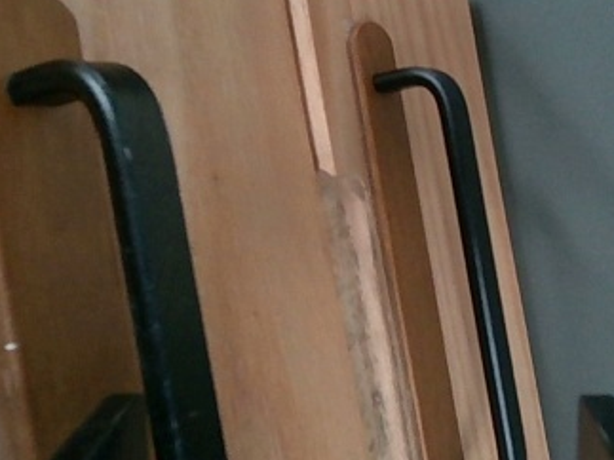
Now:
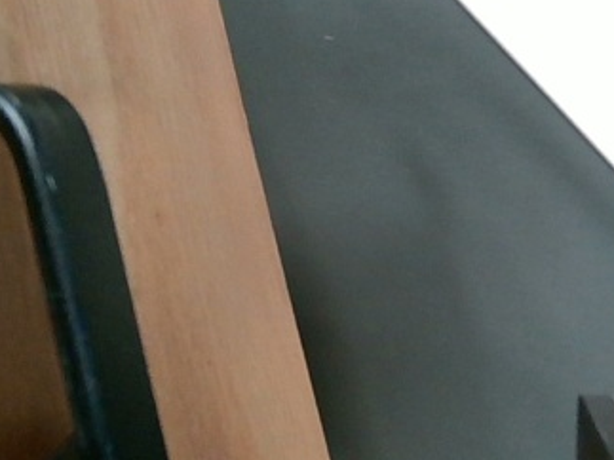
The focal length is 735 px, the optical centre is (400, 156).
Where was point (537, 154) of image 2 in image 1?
out of view
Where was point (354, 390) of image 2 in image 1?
out of view
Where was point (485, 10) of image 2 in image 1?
out of view
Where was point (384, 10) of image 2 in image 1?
out of view
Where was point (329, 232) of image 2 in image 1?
[601, 160]
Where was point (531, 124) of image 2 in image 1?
out of view
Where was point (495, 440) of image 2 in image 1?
out of view
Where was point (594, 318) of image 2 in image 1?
out of view
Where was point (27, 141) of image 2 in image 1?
moved
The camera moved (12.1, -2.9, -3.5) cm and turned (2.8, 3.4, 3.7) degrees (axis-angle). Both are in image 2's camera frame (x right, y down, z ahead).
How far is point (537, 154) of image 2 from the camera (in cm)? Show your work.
Same point in image 1: out of view, so can't triangulate
Estimated depth ≈ 36.2 cm
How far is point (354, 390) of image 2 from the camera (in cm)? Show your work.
Same point in image 1: out of view, so can't triangulate
Estimated depth ≈ 41.5 cm
